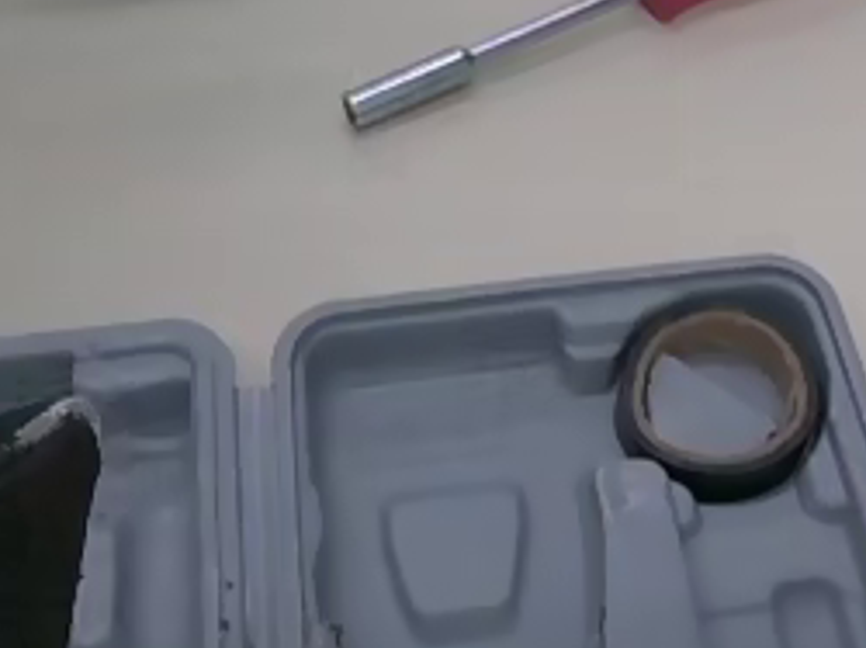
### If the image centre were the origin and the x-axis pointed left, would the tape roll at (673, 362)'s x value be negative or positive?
Negative.

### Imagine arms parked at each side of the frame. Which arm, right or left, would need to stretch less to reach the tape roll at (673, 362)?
Right.

